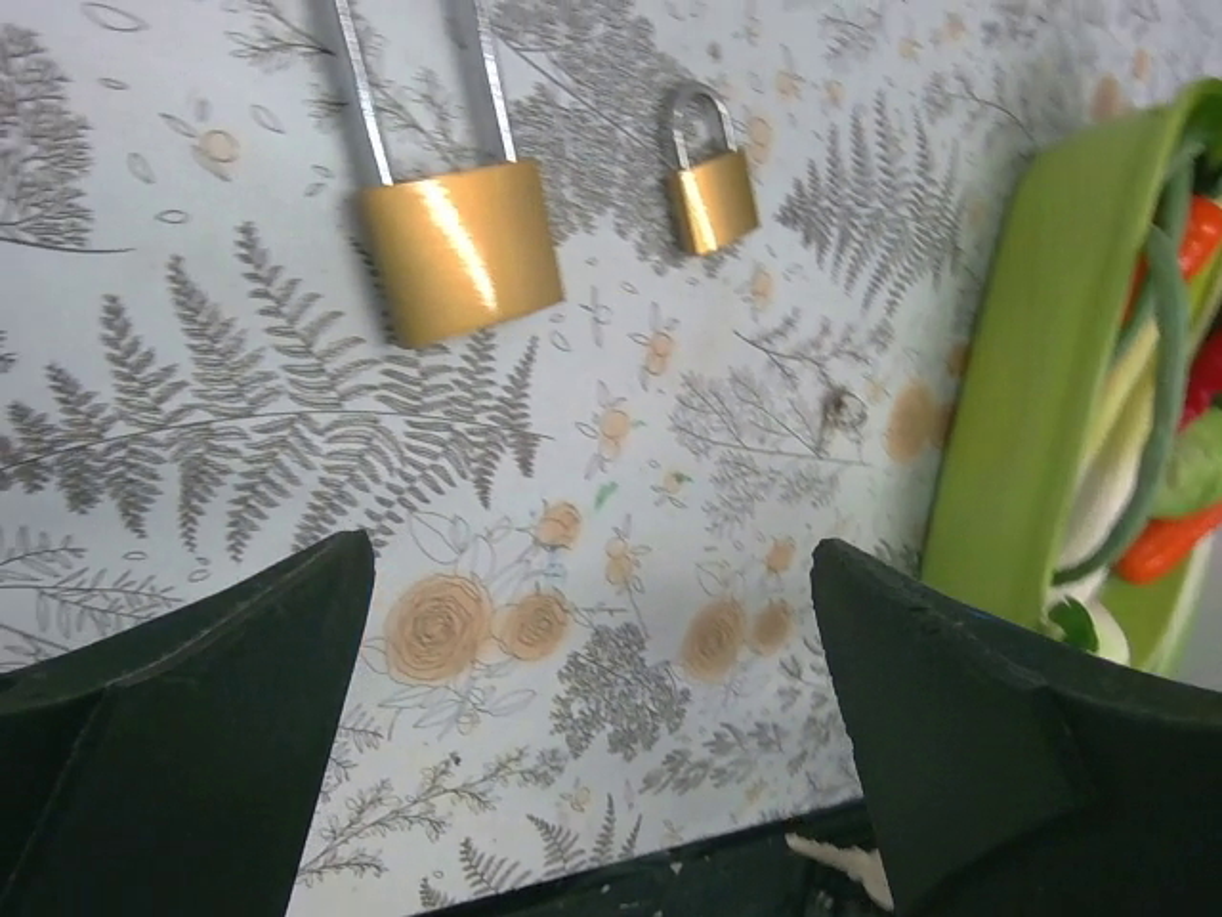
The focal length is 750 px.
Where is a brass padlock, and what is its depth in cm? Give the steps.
Location: (711, 191)
Endpoints: (688, 82), (723, 247)
Apparent span = √((723 − 688)² + (247 − 82)²) = 169 px
True span ≈ 6.0 cm
Distance = focal length × true span ÷ apparent span = 750 × 6.0 ÷ 169 = 26.6 cm
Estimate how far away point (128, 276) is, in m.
0.181
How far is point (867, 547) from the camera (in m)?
0.418
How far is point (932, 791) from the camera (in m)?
0.097
